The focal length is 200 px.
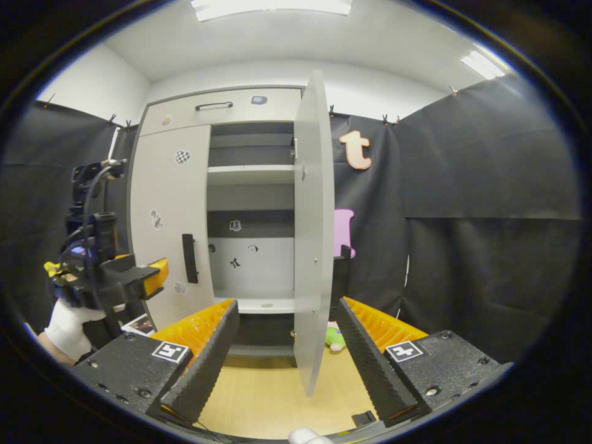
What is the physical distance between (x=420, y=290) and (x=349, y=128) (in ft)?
3.979

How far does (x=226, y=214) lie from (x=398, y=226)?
984 mm

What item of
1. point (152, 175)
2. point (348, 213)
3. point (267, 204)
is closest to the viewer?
point (152, 175)

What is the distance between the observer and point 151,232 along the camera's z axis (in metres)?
0.434

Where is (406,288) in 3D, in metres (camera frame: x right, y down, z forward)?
(0.728, 0.481, 1.082)

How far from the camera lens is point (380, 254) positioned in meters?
1.107

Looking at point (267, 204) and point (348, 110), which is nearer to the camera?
point (267, 204)

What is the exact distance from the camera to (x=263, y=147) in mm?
714

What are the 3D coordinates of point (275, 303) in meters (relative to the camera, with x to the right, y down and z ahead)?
(-0.059, 0.283, 0.562)

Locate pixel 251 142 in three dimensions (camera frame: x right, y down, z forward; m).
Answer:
(-0.155, -0.327, 0.649)

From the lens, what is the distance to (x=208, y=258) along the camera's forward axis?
1.537 feet

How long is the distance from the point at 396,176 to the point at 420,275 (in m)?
0.713

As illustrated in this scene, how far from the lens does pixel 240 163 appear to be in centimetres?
70.5

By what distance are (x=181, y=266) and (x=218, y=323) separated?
434 millimetres

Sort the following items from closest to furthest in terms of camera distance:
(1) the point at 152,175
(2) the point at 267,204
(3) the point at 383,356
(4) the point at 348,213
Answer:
(3) the point at 383,356
(1) the point at 152,175
(2) the point at 267,204
(4) the point at 348,213

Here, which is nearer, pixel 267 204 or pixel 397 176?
pixel 267 204

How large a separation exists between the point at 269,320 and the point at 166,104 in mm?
916

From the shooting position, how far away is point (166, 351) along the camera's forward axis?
56mm

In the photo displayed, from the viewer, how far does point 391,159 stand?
1.123m

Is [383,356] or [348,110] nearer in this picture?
[383,356]

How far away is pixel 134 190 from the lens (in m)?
0.418

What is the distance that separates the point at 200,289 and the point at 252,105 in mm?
601

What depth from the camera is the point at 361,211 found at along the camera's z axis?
107.7cm
